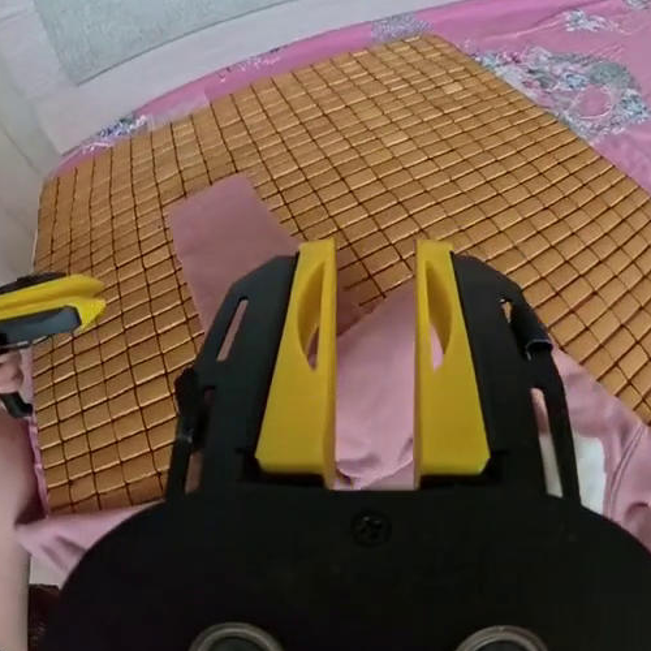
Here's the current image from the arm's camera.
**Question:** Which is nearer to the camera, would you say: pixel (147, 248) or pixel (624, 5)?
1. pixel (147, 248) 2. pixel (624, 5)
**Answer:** 1.

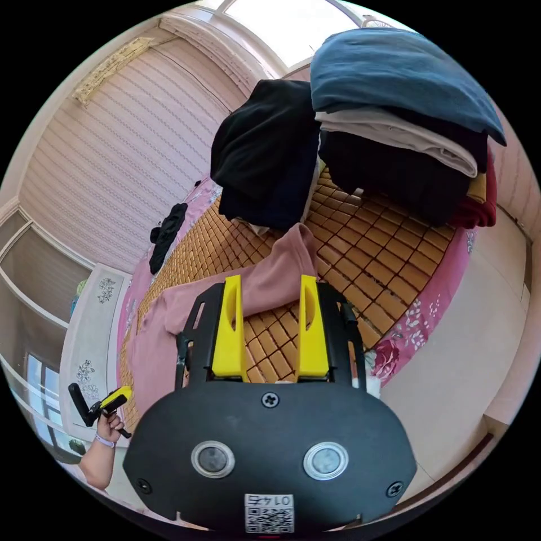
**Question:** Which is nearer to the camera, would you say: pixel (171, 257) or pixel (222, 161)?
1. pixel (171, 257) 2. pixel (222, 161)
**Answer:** 2.

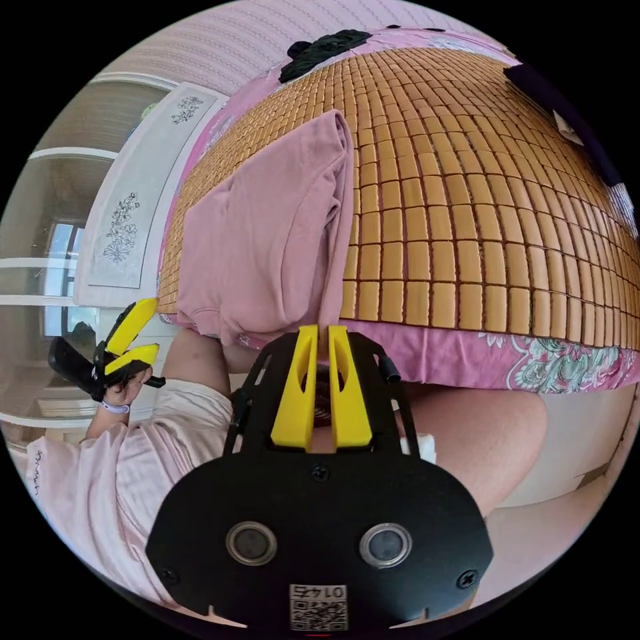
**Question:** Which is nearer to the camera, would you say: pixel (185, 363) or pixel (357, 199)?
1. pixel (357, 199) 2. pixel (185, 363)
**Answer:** 1.

